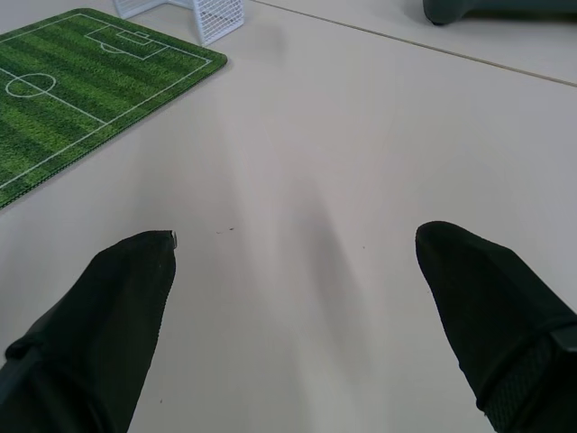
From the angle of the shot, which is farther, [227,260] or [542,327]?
[227,260]

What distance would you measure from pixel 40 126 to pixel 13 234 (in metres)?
0.092

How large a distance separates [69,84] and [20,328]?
0.199 meters

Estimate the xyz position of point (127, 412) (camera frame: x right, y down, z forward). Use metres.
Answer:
(-0.030, 0.039, 0.069)

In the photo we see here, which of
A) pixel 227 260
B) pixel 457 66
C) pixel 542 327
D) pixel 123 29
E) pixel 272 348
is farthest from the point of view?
pixel 123 29

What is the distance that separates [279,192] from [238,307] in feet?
0.226

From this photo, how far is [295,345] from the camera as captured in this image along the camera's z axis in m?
0.137

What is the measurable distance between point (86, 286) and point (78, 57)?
0.992 feet

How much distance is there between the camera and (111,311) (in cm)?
6.4

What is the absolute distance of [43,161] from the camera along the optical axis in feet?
0.690

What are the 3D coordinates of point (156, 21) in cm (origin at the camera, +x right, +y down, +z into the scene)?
(-12.5, -19.2, 35.0)

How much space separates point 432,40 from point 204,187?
253 mm

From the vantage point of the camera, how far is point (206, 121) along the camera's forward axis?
0.785ft

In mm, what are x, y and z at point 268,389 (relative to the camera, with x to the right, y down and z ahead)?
(-5, 63, 127)

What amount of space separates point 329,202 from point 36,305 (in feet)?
0.466

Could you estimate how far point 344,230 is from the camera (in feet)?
0.570

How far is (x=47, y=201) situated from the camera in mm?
191

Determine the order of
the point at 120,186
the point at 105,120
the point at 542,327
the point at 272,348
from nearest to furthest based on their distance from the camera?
the point at 542,327, the point at 272,348, the point at 120,186, the point at 105,120

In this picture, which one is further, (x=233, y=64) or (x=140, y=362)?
(x=233, y=64)

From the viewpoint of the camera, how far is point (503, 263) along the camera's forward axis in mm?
70

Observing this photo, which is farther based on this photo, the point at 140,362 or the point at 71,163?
the point at 71,163

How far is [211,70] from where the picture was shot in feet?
0.920

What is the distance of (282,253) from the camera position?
0.545 feet
